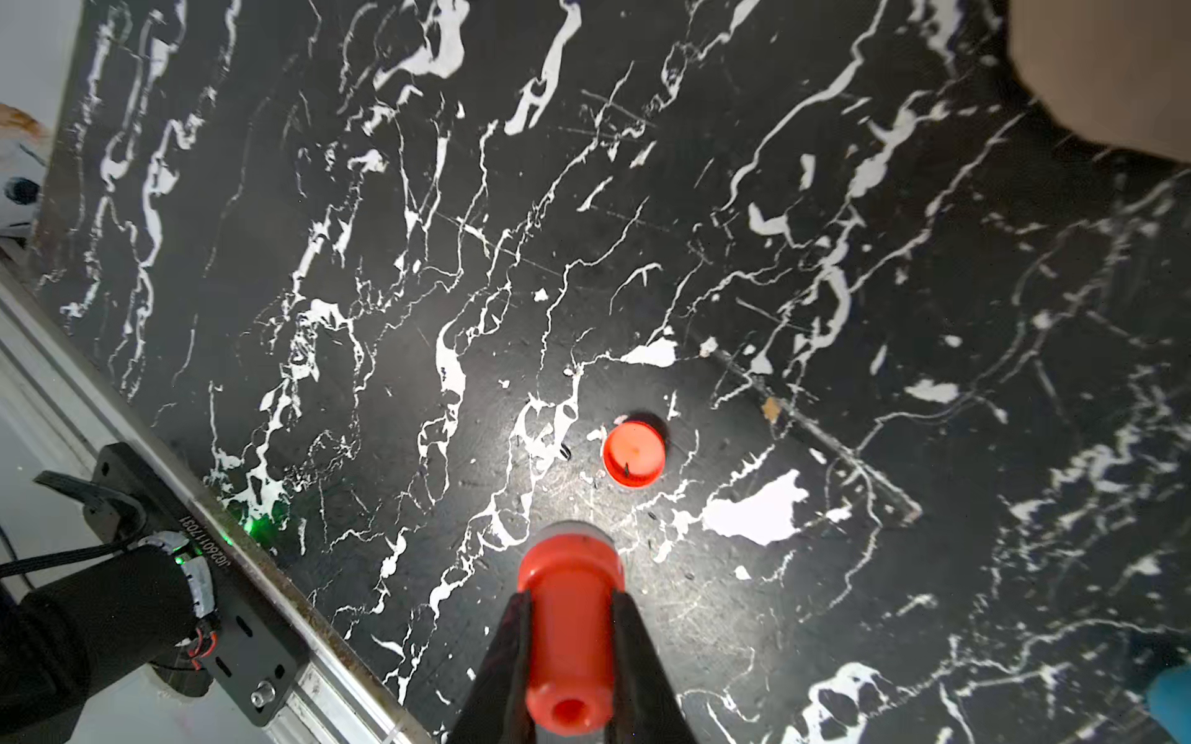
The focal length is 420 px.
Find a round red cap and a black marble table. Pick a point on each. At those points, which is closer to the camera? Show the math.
Round red cap: pixel (634, 454), depth ≈ 17.9 cm
Black marble table: pixel (386, 193), depth ≈ 20.2 cm
Depths: 17.9 < 20.2
Answer: round red cap
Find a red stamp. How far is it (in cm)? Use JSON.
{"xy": [572, 637], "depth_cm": 7.7}
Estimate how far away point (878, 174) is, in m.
0.14
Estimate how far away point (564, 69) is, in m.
0.17
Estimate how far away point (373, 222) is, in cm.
20.6
